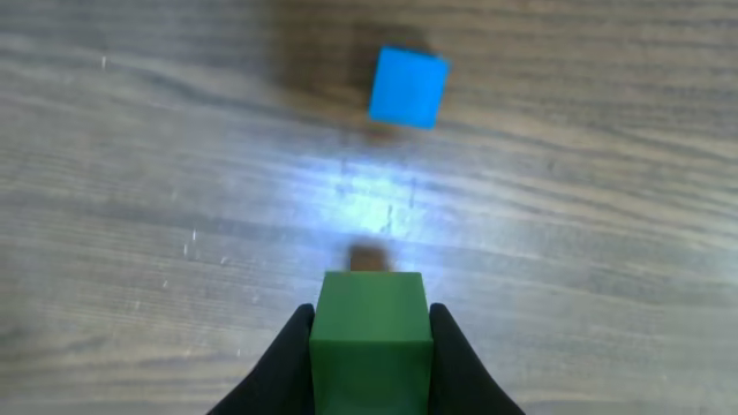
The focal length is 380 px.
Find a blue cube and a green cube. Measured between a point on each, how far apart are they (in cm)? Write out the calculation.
Blue cube: at (411, 70), depth ~ 14.2 cm
Green cube: at (370, 336), depth ~ 8.2 cm
Offset across the image ~ 8.1 cm
Depth offset = 14.2 - 8.2 = 6.0 cm
Total distance = sqrt(offset across the image**2 + depth offset**2) = sqrt(8.1**2 + 6.0**2) = 10.1 cm
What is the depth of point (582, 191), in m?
0.18
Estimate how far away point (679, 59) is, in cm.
16.5
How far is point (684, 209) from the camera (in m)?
0.19
